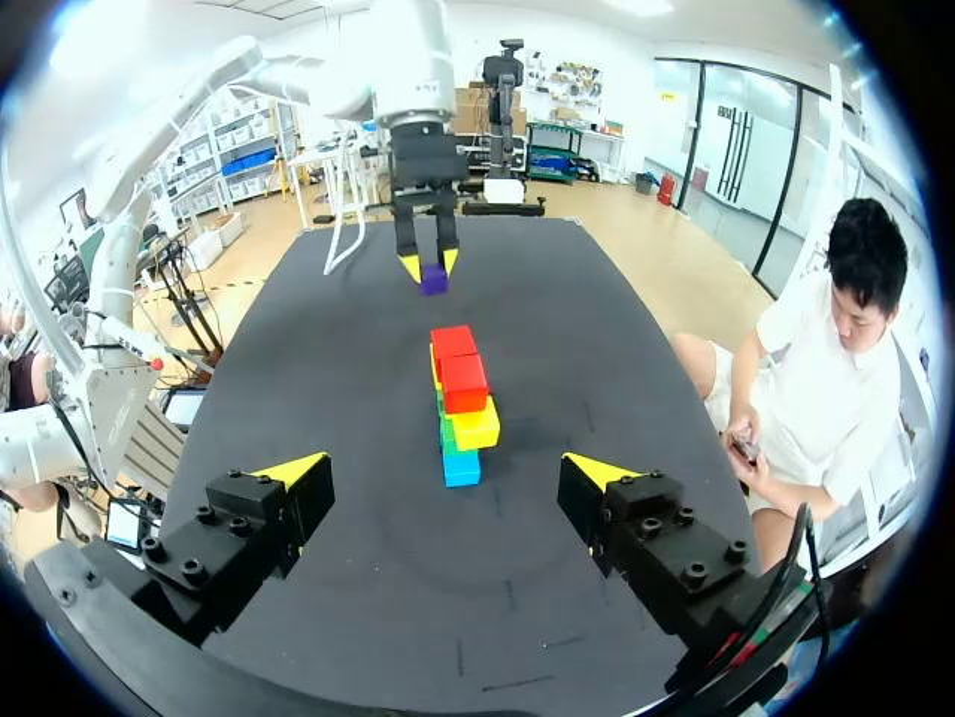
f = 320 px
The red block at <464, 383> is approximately 3.0 centimeters in width.
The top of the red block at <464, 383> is 11.6 centimeters above the table.
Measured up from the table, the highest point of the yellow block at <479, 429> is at 8.8 centimeters.
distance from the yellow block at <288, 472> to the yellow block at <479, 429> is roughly 15.8 centimeters
